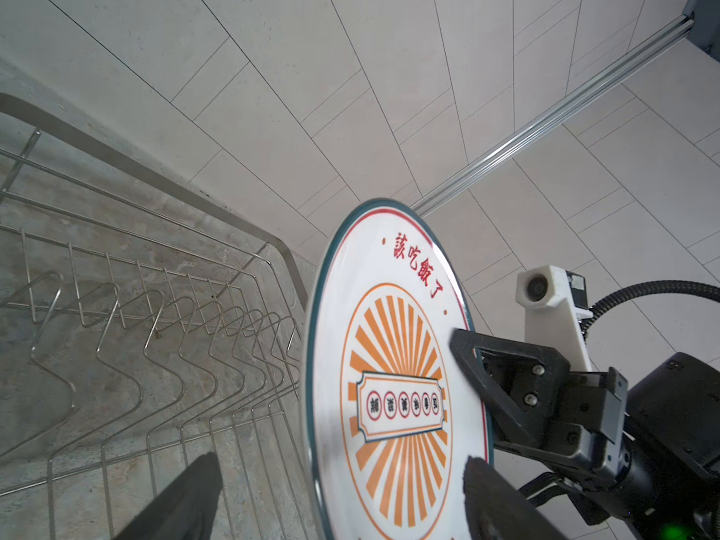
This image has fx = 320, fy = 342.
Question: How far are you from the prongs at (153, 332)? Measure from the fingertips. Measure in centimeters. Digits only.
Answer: 28.2

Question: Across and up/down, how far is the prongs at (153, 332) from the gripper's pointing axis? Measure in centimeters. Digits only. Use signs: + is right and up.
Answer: -18.5, -9.1

